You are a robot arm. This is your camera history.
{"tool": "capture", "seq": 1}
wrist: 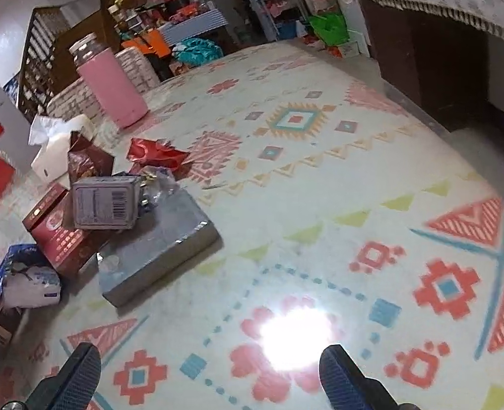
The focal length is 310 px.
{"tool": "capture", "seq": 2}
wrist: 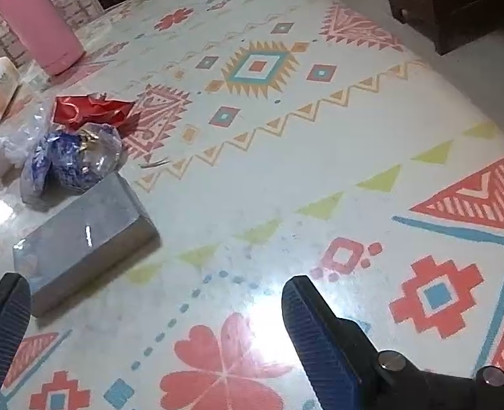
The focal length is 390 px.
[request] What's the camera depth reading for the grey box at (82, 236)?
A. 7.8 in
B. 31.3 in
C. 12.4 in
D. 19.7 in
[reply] A.
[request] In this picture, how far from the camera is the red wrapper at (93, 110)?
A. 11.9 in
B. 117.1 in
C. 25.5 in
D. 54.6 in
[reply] A.
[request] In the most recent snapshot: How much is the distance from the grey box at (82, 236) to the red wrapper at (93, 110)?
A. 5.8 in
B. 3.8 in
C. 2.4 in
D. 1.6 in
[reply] A.
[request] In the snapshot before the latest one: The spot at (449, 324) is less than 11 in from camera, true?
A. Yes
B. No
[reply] A.
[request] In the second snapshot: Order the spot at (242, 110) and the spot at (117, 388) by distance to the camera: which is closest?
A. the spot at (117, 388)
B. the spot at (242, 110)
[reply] A.
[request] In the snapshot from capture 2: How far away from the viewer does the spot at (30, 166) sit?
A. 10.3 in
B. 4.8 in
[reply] A.
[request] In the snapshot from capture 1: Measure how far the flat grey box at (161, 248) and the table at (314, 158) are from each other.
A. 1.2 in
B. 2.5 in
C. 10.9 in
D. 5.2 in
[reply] D.
